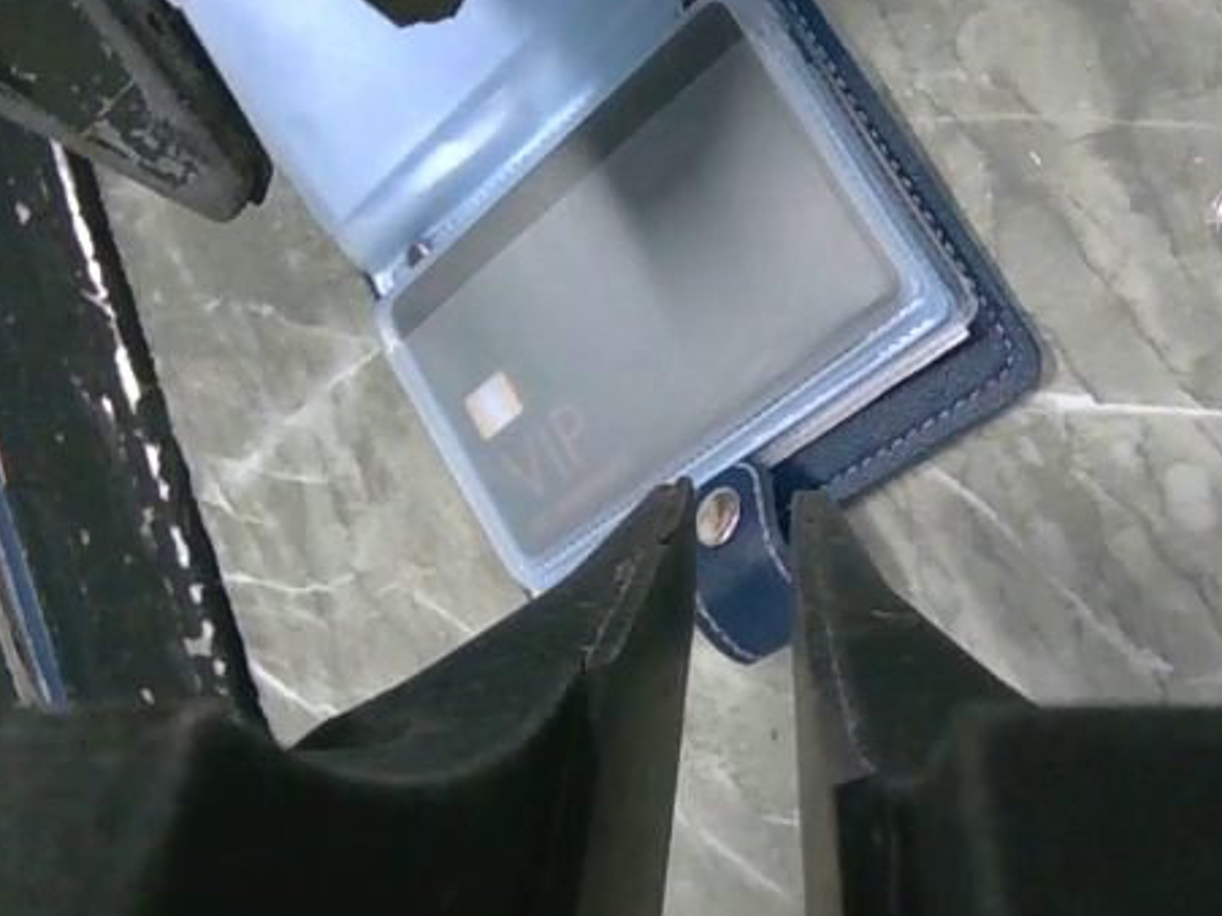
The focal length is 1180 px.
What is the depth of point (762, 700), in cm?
20.3
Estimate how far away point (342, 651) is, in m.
0.247
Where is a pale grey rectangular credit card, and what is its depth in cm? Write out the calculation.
Position in the image: (670, 275)
Edges: (542, 161), (728, 435)
Size in the image = √((728 − 542)² + (435 − 161)²) = 331 px
Actual size ≈ 5.5 cm
Distance = focal length × actual size ÷ size in the image = 1180 × 5.5 ÷ 331 = 19.6 cm
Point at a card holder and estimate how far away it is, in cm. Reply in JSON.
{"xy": [629, 196], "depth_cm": 18.8}
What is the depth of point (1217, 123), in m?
0.160
